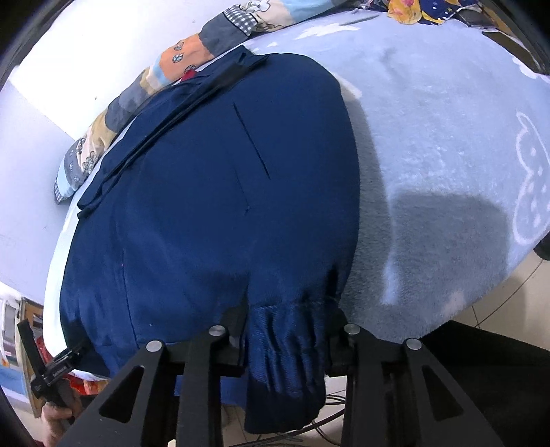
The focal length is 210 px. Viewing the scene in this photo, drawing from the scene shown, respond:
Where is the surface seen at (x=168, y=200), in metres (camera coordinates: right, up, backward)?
(-0.089, 0.029, -0.154)

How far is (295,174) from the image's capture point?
11.2cm

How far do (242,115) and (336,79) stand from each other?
85mm

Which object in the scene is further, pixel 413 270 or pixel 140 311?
pixel 140 311

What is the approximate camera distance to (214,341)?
70 millimetres

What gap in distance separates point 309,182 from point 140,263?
0.145 meters

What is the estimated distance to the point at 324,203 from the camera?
0.326 ft

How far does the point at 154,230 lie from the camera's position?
15.1cm

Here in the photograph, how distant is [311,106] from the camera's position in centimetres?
12.4

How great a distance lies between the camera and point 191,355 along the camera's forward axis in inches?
2.43

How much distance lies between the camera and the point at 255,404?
0.205 ft

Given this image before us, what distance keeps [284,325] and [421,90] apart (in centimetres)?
19.1

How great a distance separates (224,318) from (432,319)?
0.102 metres

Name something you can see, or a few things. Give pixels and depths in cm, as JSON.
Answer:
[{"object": "patchwork quilt", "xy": [144, 89], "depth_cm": 46.4}]

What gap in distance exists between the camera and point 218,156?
0.148 metres

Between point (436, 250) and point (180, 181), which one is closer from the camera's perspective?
point (436, 250)

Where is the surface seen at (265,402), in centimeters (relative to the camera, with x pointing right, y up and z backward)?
(-0.5, -6.2, -6.2)

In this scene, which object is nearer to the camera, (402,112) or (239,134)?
(402,112)
